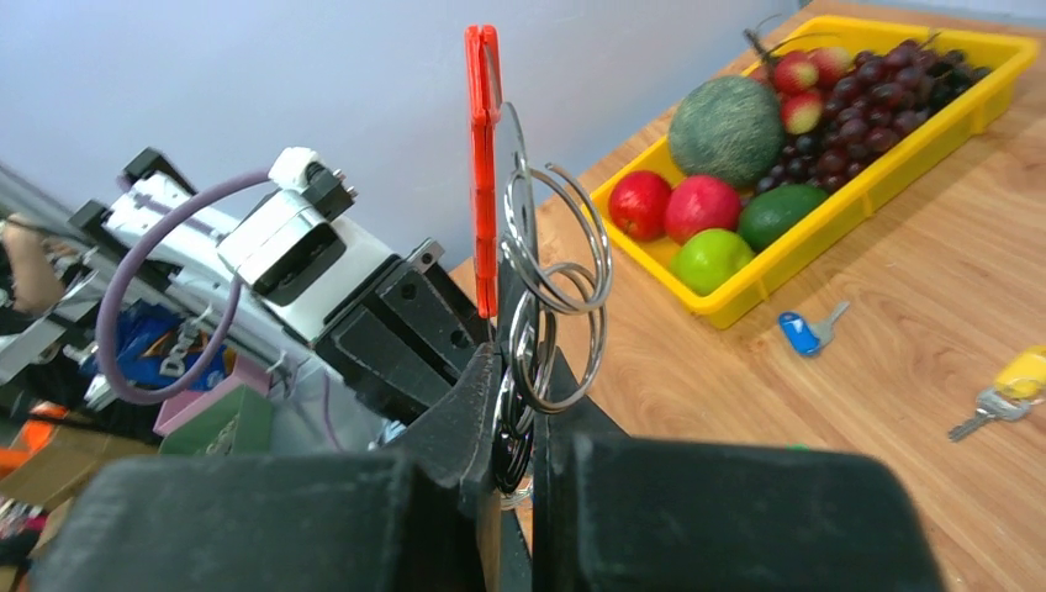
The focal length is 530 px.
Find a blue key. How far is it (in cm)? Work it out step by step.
Pixel: (804, 342)
Endpoints: (784, 313), (814, 354)
Apparent span = √((814 − 784)² + (354 − 313)²) = 51 px
Actual span ≈ 4.5 cm
Depth = focal length × actual span / apparent span = 530 × 4.5 / 51 = 46.8 cm
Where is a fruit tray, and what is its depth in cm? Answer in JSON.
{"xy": [1000, 52], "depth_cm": 47.2}
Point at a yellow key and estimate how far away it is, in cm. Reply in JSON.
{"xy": [1014, 376], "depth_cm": 36.4}
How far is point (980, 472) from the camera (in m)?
0.346
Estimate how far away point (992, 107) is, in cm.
47.9
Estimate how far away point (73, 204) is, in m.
0.674
